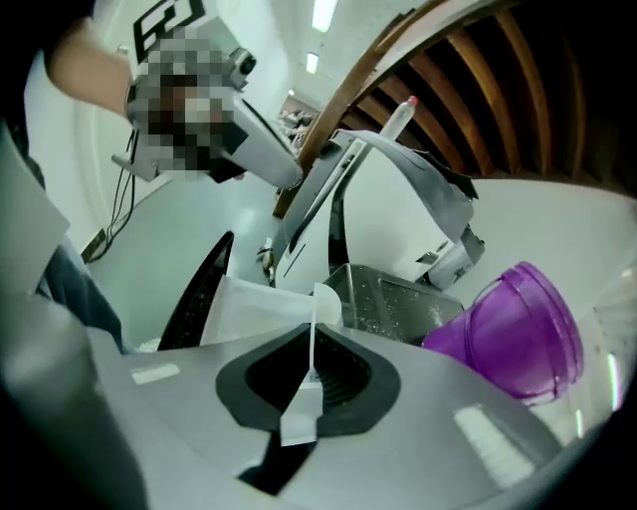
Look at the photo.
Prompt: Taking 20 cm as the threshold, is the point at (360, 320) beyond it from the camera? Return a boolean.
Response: false

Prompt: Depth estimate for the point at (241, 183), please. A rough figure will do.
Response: 191 cm

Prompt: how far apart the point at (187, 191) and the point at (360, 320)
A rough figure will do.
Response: 203 cm

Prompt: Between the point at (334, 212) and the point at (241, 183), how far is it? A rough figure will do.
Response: 199 cm

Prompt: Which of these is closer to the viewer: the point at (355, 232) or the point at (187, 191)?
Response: the point at (355, 232)

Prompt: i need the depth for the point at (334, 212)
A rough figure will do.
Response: 49 cm

